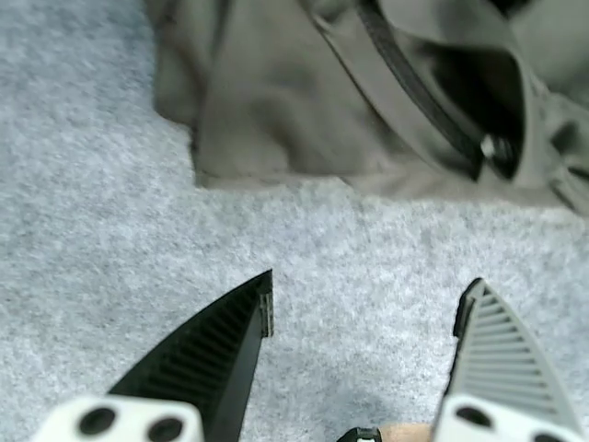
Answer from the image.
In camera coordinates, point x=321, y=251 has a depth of 193 mm.
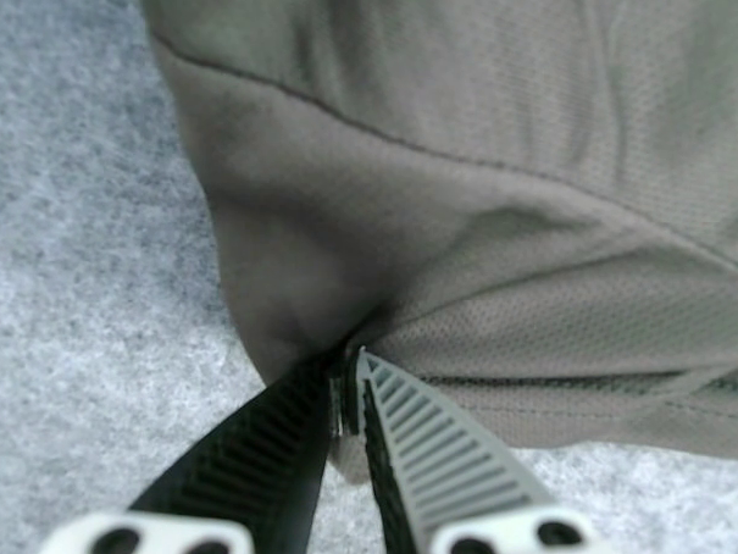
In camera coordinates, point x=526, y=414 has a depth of 126 mm.
